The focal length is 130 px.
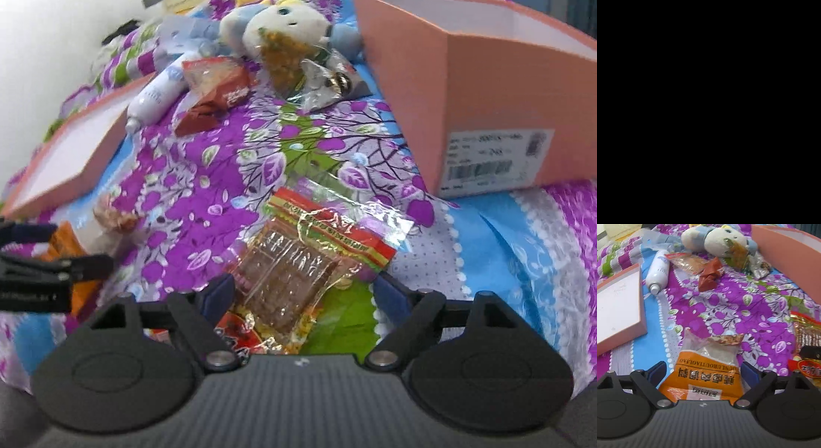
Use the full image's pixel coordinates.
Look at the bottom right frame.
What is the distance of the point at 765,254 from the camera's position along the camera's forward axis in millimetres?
348

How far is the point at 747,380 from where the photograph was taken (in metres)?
0.12

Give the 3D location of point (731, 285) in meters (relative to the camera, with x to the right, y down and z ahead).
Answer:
(0.052, -0.115, 0.289)

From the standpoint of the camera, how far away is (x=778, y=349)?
0.18 metres

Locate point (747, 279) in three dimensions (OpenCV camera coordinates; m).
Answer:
(0.099, -0.142, 0.307)

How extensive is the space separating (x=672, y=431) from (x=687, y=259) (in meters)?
0.42

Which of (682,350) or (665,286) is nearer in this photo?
(682,350)

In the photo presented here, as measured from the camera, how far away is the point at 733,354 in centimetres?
14.8

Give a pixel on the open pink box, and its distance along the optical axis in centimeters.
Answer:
(799,261), 23.1 centimeters

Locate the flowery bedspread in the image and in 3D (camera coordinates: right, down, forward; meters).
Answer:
(731, 304), at (0.042, -0.059, 0.241)

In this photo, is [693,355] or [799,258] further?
[799,258]

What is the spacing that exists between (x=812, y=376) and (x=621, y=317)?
39.2 cm

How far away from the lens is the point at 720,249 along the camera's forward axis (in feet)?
1.05

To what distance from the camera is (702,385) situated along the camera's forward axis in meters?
0.13

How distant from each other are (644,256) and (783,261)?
533 mm

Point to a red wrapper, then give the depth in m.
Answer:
(709, 275), 0.286 m

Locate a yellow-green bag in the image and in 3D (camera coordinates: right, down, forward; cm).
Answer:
(737,254), at (7.9, -21.6, 30.7)

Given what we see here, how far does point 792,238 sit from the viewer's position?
211mm

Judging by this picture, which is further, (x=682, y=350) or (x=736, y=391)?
(x=682, y=350)

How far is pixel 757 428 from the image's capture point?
0.04m

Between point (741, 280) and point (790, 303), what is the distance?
0.448 ft

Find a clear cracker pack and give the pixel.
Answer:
(686, 261)
